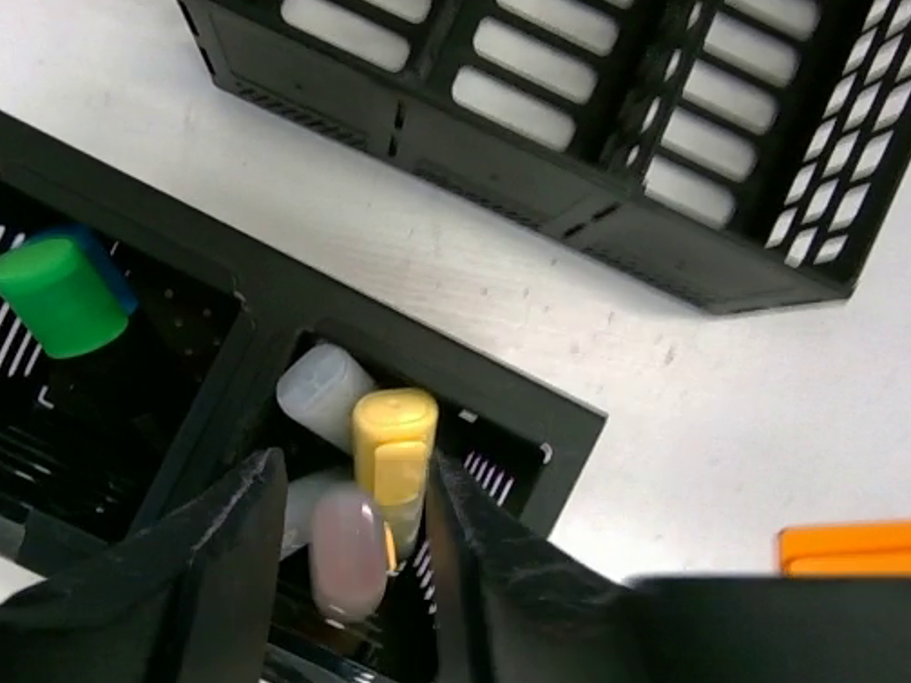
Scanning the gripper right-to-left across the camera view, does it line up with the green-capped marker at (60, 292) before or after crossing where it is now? After
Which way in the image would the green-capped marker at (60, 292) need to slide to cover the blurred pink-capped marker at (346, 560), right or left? Right
